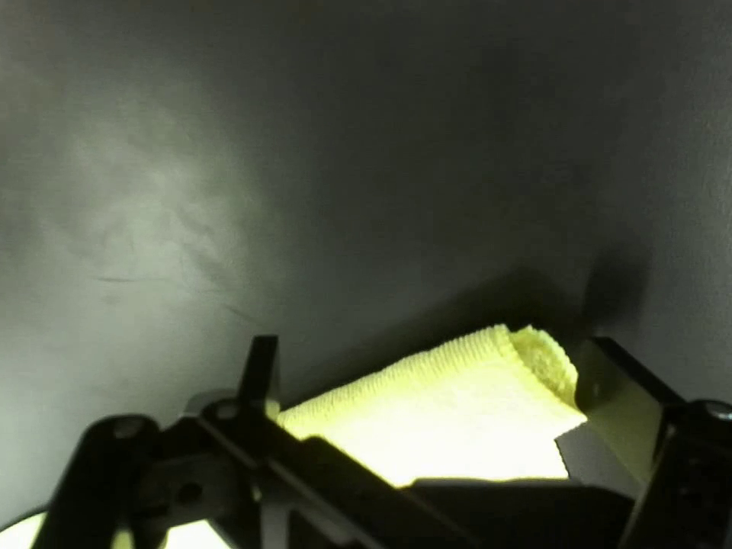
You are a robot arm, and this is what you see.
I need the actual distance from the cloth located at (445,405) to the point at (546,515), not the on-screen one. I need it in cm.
Around 10.0 cm.
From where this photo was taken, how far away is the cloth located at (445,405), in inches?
Maybe 7.5 in.
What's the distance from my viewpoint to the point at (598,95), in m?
The depth is 0.162 m.
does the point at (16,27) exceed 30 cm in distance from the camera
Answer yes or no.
no
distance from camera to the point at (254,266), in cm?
Depth: 20.8 cm.
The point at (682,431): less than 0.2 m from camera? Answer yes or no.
yes
